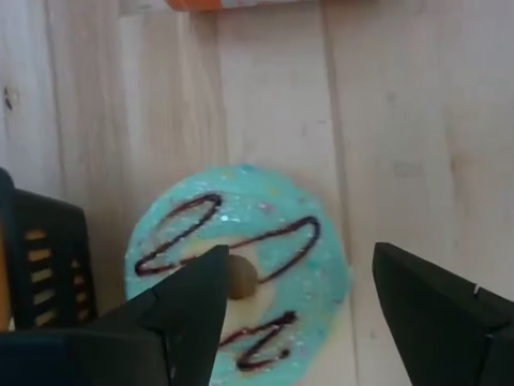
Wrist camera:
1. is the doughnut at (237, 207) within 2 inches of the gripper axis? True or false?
True.
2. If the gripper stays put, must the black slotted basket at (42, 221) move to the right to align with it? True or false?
True.
